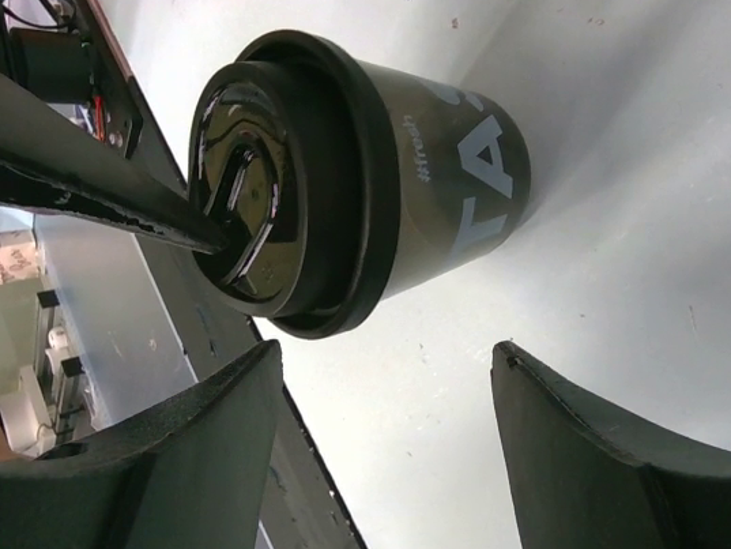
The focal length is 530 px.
Prompt: Work out how far the point at (357, 255) is from the camera's viewpoint. Roughly is fine.
Response: 14 centimetres

Prompt: What distance is the point at (226, 196) from the camera at? Roughly is fine.
Response: 16 centimetres

Prompt: How far away from the viewer does the point at (94, 279) sit? Roughly is fine.
Response: 67 centimetres

Prompt: is the point at (313, 447) nearer to camera compared to the point at (390, 463)
Response: no

Prompt: How long would a straight line from the point at (226, 196) to the point at (357, 255) be? Roughly is fine.
Response: 5 centimetres

